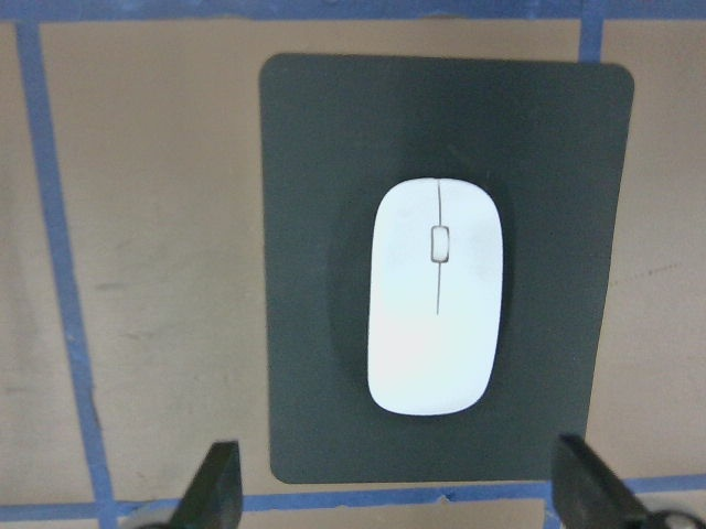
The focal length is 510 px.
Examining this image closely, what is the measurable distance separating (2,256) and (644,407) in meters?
0.32

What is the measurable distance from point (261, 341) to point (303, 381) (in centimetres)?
2.9

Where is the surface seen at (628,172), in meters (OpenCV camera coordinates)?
(0.125, -0.042, 0.236)

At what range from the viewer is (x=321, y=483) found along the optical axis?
267mm

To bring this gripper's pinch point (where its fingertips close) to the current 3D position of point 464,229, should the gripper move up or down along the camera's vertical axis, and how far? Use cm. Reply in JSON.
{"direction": "up", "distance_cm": 7.2}

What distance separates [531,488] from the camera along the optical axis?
27.4 cm

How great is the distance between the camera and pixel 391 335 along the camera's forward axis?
0.23 meters

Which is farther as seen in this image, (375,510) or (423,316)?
(375,510)

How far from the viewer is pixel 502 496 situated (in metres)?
0.28

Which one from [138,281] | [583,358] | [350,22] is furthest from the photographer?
[583,358]

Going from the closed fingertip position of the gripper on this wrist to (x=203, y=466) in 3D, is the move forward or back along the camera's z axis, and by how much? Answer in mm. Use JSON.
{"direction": "back", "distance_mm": 32}

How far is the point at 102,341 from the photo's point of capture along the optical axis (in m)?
0.24

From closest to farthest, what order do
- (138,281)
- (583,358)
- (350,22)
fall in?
(350,22) < (138,281) < (583,358)

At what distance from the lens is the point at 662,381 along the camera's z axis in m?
0.26

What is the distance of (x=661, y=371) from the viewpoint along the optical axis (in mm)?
261

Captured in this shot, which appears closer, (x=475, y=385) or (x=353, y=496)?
(x=475, y=385)

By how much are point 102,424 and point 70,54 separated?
17.2cm

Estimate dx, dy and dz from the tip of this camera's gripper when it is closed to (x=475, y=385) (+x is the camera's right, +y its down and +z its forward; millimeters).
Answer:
(44, -1, 78)

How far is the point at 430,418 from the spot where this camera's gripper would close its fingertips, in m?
0.11

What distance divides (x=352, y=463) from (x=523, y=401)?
93mm

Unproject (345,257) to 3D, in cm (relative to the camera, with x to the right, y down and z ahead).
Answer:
(-0.4, -0.3, 23.9)

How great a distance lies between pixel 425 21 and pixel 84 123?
15.1 centimetres

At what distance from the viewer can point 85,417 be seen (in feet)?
0.82

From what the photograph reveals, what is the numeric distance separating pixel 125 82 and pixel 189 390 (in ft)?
0.47

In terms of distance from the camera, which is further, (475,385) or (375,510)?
(375,510)

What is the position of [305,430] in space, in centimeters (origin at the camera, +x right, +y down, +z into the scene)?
(-2.5, 8.4, 25.9)

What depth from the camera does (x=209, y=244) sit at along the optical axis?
9.21 inches
